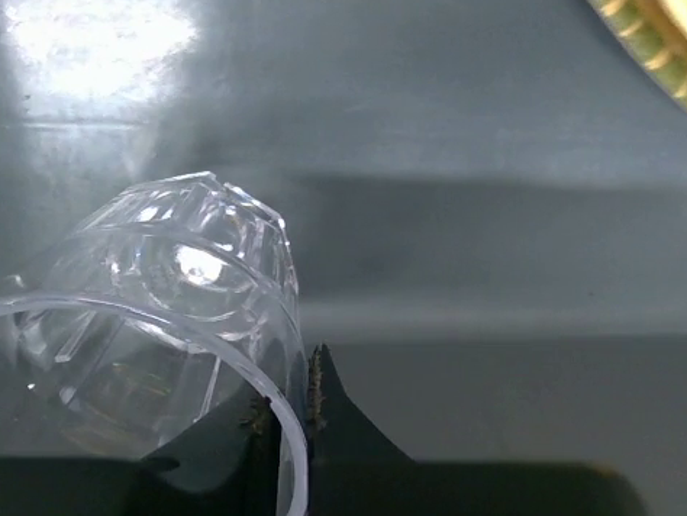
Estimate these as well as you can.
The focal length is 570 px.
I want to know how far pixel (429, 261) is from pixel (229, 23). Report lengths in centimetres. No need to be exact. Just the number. 12
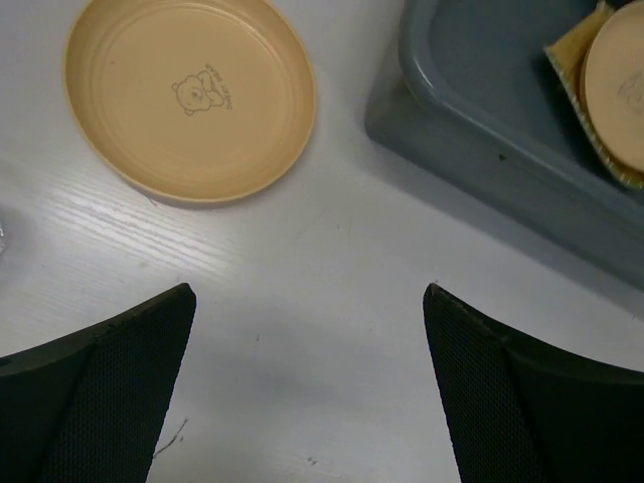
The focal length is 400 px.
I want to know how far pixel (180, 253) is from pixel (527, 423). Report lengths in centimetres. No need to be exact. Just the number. 30
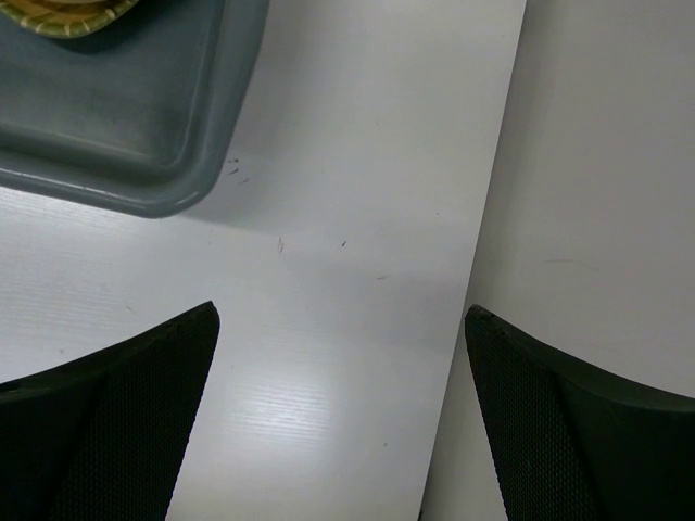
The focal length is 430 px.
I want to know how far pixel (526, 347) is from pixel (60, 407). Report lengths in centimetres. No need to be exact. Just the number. 9
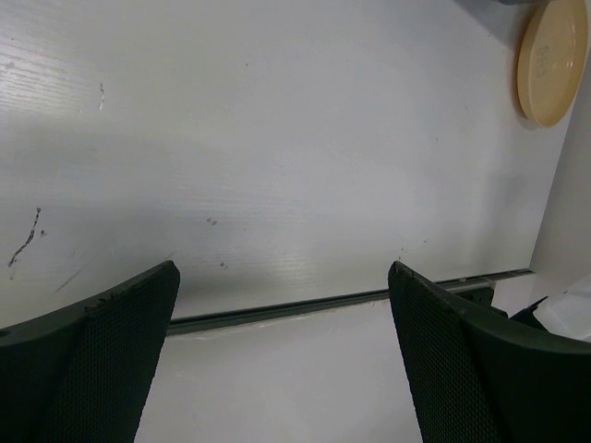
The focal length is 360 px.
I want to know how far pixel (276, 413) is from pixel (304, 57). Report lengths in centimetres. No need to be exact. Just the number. 36
